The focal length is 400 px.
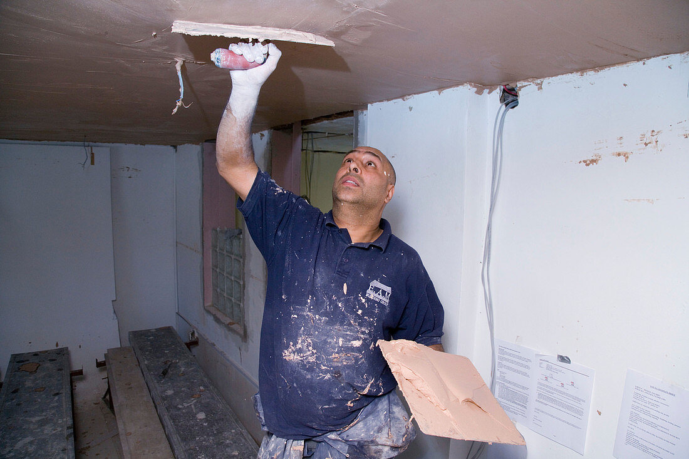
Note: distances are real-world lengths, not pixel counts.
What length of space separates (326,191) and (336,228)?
285 cm

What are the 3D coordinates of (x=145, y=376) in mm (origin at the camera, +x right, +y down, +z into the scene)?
(-1662, 1230, 3377)

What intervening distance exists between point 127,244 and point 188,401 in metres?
1.86

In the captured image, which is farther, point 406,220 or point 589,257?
point 406,220

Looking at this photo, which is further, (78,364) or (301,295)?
(78,364)

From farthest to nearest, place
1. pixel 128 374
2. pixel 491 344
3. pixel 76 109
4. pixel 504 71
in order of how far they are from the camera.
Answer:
pixel 128 374 → pixel 76 109 → pixel 491 344 → pixel 504 71

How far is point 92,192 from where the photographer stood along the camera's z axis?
3.78 m

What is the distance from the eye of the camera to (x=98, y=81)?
145cm

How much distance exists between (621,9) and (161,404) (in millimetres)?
3350

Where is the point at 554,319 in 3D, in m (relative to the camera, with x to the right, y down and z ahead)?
(0.70, 0.30, 1.34)

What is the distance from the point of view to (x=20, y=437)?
2.50m

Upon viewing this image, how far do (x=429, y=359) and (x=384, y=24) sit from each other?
88 cm

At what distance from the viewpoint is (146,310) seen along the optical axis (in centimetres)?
426

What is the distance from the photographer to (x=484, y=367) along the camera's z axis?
1.56 m

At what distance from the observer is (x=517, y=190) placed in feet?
4.73

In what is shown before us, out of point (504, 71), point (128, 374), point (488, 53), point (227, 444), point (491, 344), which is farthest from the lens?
point (128, 374)

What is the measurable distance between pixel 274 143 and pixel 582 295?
205 centimetres

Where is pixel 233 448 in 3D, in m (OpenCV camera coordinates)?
(-0.70, 1.38, 2.54)

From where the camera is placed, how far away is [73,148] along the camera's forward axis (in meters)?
3.67

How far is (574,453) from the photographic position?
130 cm

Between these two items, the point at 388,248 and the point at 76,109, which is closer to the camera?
the point at 388,248

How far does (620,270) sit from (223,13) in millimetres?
1242

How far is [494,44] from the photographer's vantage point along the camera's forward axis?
1.01 m
